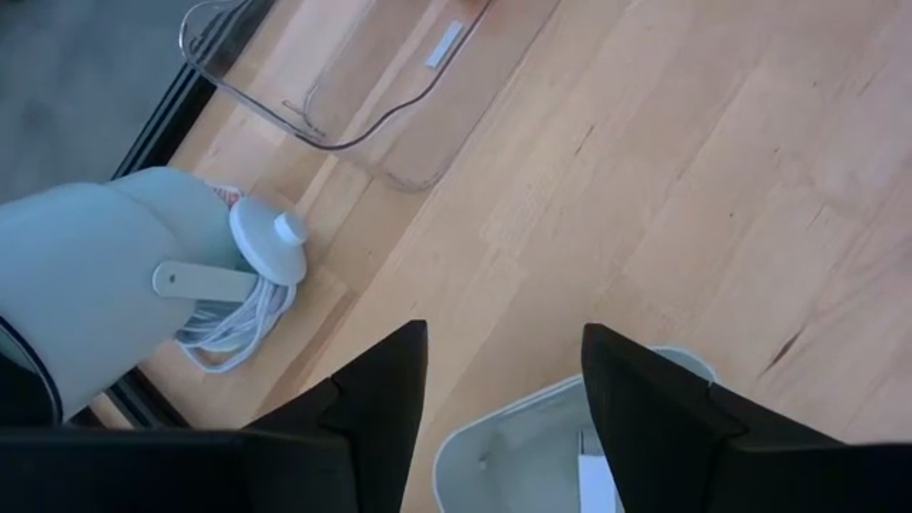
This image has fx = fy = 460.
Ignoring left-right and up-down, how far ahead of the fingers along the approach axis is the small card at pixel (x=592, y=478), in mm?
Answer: 72 millimeters
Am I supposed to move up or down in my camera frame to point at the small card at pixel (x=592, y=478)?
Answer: Down
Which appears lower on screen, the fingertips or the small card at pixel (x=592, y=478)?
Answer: The small card at pixel (x=592, y=478)
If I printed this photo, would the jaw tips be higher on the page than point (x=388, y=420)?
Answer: Yes
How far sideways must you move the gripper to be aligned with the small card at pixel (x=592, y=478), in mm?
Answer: Right 52 millimeters
